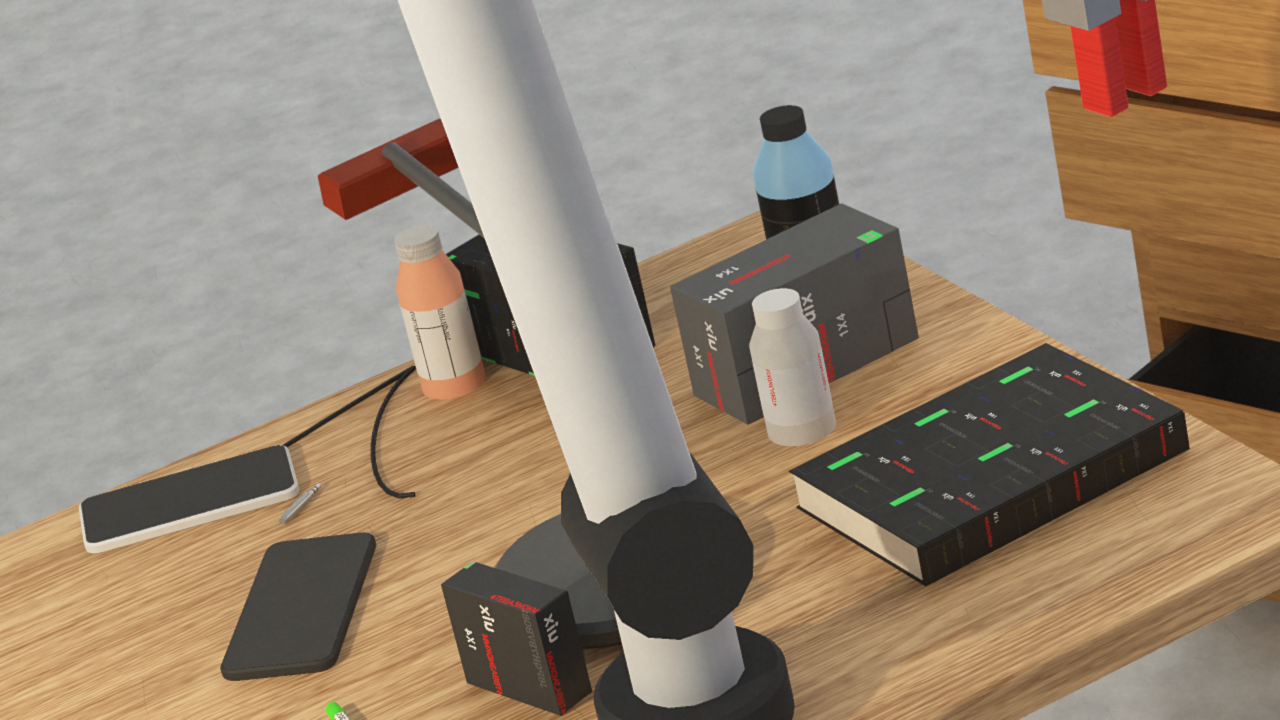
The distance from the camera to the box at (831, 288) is 7.5 ft.
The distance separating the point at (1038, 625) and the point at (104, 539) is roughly 2.1 ft.
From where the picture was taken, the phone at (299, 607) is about 7.1 ft away.
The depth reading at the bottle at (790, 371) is 7.3 ft.
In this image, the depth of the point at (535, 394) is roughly 7.8 ft.
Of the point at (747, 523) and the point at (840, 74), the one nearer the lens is the point at (747, 523).
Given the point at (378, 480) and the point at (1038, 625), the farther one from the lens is the point at (378, 480).
